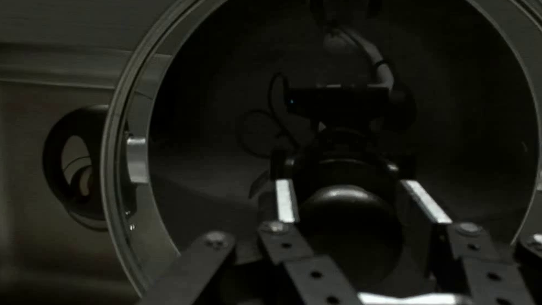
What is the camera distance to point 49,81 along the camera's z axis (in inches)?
14.79

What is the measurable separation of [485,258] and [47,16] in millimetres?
388

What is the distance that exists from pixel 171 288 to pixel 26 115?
57.1cm

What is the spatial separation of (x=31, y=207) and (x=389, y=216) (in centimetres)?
60.9

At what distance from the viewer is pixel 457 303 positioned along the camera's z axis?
0.097 metres

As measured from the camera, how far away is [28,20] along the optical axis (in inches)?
14.26

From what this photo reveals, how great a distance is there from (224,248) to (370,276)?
0.077m

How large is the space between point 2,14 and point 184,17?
0.261m

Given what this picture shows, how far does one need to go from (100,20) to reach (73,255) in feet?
1.375

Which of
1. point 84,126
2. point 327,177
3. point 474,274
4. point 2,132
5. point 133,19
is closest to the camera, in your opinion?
point 474,274

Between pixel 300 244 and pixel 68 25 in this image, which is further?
pixel 68 25

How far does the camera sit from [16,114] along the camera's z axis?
564mm

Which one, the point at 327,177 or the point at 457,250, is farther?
the point at 327,177

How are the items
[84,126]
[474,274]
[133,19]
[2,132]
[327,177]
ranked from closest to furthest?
[474,274] < [327,177] < [84,126] < [133,19] < [2,132]

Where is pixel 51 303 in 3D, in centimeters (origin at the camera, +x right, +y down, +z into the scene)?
(-34.1, 23.5, 62.1)

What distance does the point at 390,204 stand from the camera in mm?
168

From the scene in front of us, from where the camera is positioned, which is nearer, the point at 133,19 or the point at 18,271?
the point at 133,19

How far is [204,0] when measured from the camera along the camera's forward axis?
0.200m

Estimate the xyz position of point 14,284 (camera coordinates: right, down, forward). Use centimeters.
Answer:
(-40.3, 20.7, 63.0)

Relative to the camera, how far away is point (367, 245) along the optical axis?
6.34 inches

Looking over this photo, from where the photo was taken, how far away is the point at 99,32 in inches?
14.10

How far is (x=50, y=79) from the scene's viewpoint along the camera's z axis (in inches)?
14.75

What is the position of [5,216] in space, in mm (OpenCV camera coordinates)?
(-403, 98, 612)
